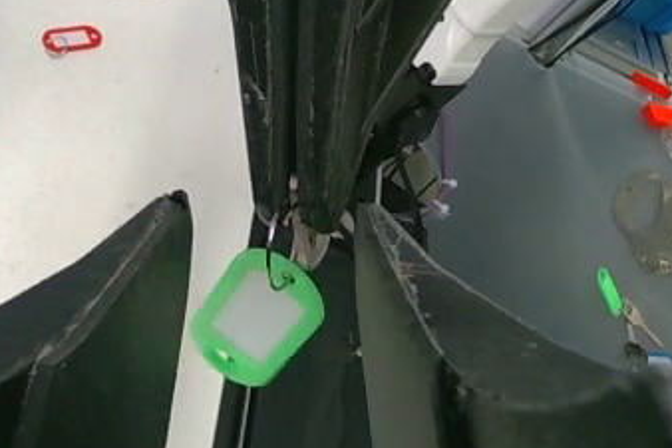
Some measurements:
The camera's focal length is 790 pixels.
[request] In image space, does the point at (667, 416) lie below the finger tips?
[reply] yes
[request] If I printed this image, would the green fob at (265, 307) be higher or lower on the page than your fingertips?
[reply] lower
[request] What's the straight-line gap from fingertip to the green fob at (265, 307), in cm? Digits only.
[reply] 2.1
